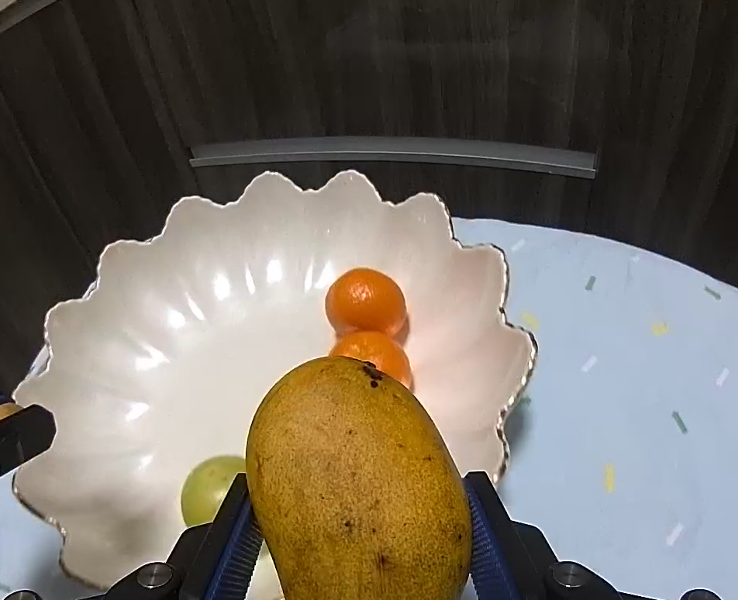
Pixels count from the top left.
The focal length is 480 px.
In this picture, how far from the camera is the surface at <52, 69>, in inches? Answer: 23.0 in
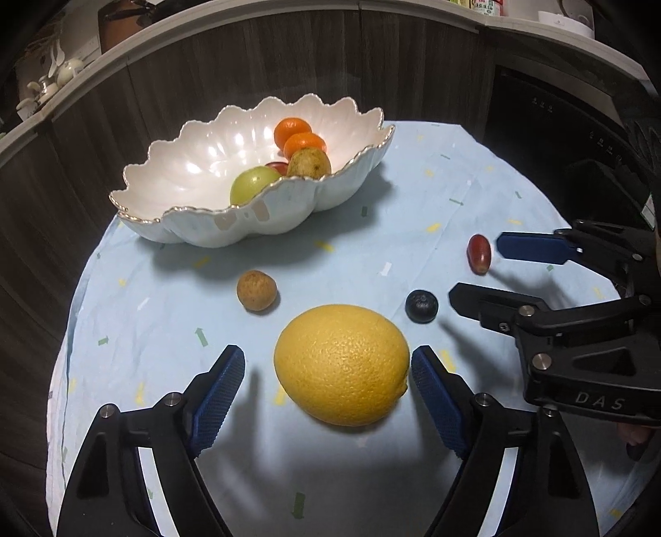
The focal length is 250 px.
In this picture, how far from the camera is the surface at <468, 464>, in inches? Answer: 1.7 in
